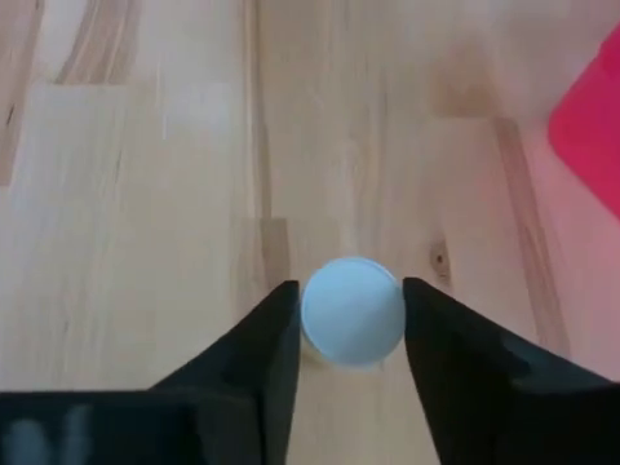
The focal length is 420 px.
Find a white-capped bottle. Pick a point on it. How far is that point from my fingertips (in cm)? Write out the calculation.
Where the fingertips would meet: at (360, 303), depth ≈ 10.9 cm
White-capped bottle: at (351, 311), depth ≈ 10.3 cm
Forward = object depth - fingertip depth = 10.3 - 10.9 = -0.6 cm
Right of the fingertips ≈ -0.3 cm
Down from the fingertips ≈ 0.1 cm
Total distance = √(forward² + right² + down²) = √((-0.6)² + (-0.3)² + 0.1²) = 0.7 cm
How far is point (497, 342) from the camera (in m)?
0.07
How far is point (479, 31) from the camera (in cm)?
21.6
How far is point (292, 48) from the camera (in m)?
0.20
